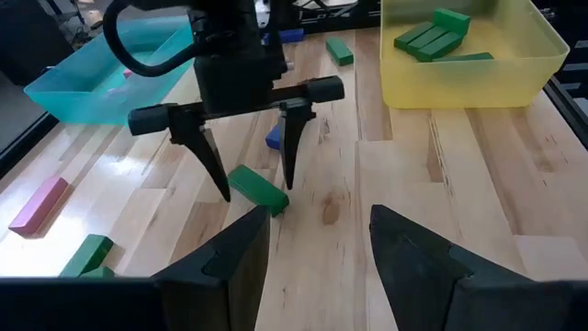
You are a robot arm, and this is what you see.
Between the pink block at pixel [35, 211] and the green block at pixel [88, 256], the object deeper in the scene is the pink block.
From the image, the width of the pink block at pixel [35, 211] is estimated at 3 cm.
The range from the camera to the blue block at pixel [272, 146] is 37 cm.
